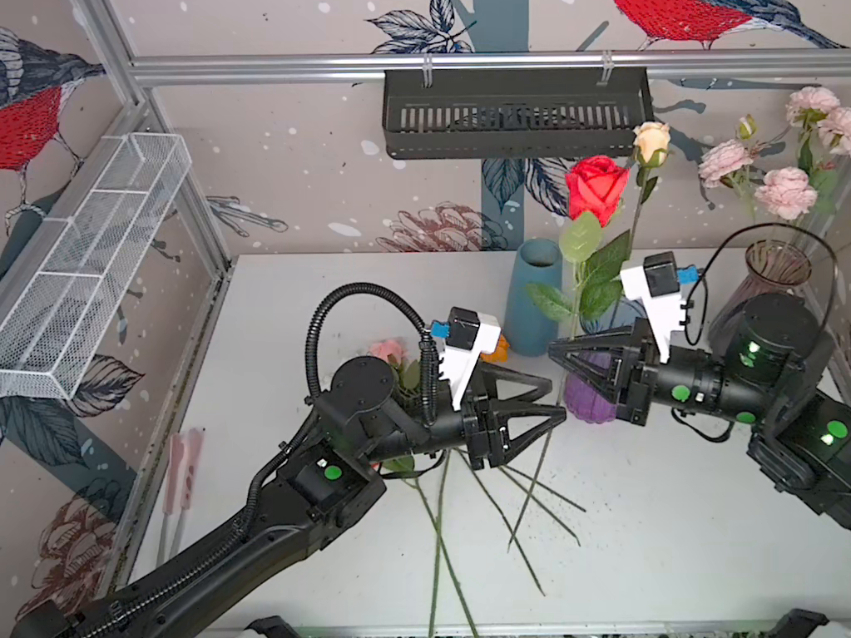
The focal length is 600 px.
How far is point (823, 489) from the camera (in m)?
0.483
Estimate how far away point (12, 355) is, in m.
0.692
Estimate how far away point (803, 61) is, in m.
0.956
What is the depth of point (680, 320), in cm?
54.8
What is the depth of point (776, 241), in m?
0.966
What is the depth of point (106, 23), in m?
0.892
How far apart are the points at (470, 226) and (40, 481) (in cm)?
82.3
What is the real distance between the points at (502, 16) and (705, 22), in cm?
31.8
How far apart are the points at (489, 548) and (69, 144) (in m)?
0.831
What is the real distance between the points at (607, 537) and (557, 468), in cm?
12.5
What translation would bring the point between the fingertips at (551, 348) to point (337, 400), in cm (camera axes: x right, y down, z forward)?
-19.4, 4.0, -7.3
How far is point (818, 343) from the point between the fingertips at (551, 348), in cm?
23.2
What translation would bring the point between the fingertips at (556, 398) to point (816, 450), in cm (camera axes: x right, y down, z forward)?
18.9, 2.1, -13.8
